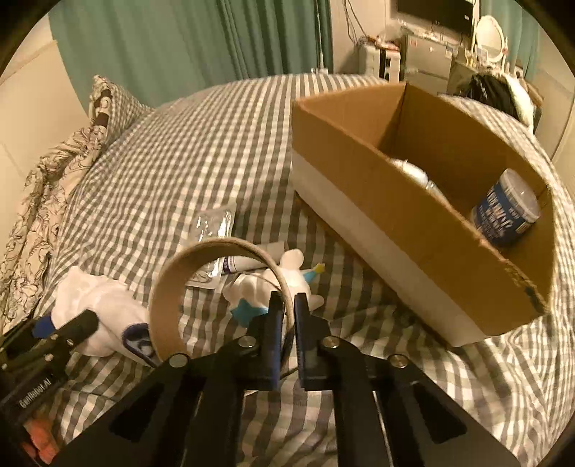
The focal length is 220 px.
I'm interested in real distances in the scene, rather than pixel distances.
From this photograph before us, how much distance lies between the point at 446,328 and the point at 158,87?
4.527 feet

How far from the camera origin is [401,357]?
0.065 metres

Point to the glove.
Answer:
[93, 298]

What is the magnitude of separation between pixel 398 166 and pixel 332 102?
10.4cm

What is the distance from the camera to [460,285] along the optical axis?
0.093 meters

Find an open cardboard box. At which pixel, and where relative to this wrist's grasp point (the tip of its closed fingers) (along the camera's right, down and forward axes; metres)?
[359, 201], offset (0.045, -0.062, 0.005)

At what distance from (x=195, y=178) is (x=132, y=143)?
0.948ft

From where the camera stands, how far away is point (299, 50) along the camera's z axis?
4.735ft

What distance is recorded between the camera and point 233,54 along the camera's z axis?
1.437 meters

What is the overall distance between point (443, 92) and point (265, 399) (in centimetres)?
206.8

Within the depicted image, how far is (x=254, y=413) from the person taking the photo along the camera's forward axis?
0.392ft

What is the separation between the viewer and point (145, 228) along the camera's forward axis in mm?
264

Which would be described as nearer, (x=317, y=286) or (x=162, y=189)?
(x=317, y=286)

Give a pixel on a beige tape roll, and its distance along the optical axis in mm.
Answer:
(167, 298), 121 mm

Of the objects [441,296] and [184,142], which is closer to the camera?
[441,296]

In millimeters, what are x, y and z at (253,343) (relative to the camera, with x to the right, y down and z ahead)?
(-13, 39, 77)

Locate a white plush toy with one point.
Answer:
(288, 278)

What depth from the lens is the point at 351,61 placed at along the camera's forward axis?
4.632ft

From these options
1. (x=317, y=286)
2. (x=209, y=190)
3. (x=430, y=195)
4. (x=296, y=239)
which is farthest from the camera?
(x=209, y=190)

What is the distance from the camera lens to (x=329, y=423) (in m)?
0.098

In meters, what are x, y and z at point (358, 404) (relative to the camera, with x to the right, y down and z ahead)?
(0.019, 0.045, 0.047)

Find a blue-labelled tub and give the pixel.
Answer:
(507, 212)

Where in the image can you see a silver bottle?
(413,171)
